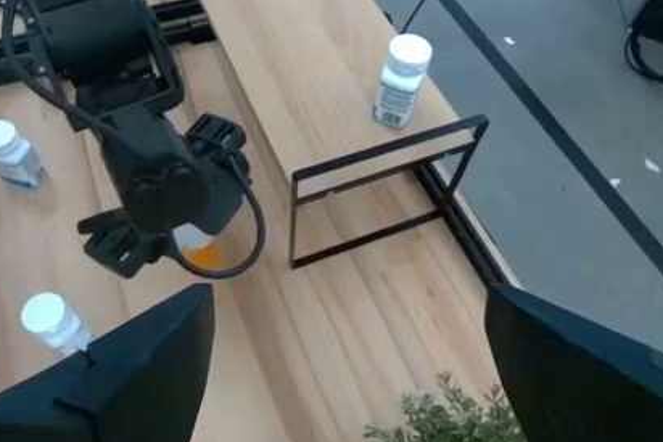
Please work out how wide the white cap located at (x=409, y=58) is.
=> 39 millimetres
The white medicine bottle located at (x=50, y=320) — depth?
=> 476 millimetres
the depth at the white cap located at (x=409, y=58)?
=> 469 millimetres
